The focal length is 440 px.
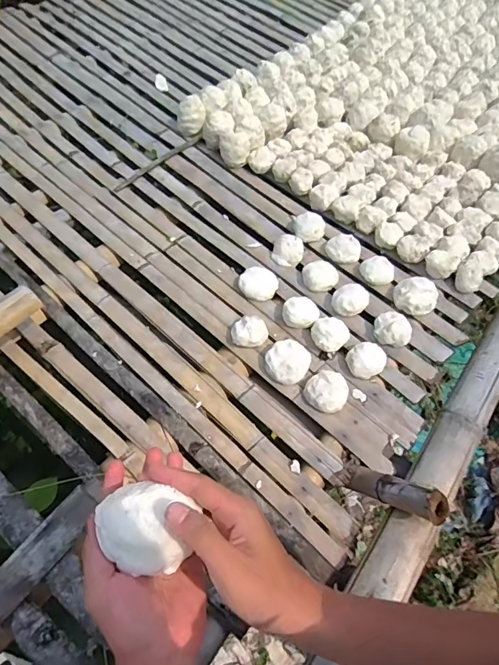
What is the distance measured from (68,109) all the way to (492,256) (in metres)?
1.300

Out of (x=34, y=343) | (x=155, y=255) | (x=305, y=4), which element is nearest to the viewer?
(x=34, y=343)

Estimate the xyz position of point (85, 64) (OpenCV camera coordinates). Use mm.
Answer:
(-573, -937, 1530)

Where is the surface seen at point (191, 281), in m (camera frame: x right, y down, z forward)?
(-0.134, -0.118, 1.019)

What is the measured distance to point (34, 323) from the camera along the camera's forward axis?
3.076 ft

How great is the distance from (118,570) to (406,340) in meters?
0.731

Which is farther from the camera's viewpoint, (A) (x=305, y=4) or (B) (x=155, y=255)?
(A) (x=305, y=4)

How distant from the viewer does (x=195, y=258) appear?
1.061 meters

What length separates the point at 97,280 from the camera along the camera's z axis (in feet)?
3.326

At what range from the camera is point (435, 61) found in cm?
154.2

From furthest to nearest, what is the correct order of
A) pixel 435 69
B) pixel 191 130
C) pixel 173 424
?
pixel 435 69 → pixel 191 130 → pixel 173 424

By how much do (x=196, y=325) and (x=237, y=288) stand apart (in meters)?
0.132

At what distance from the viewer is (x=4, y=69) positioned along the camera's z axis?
146.3cm

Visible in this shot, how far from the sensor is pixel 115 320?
947 mm

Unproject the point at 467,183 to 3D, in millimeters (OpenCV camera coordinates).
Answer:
(588, -401, 1182)

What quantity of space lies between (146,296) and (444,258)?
0.691 metres

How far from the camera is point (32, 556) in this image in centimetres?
50.3

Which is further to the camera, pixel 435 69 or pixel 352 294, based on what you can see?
pixel 435 69

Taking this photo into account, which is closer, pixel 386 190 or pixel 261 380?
pixel 261 380

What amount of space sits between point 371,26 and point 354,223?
105.5cm

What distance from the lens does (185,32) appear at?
170.1cm

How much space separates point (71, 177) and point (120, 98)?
0.407 m

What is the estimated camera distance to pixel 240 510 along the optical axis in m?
0.346
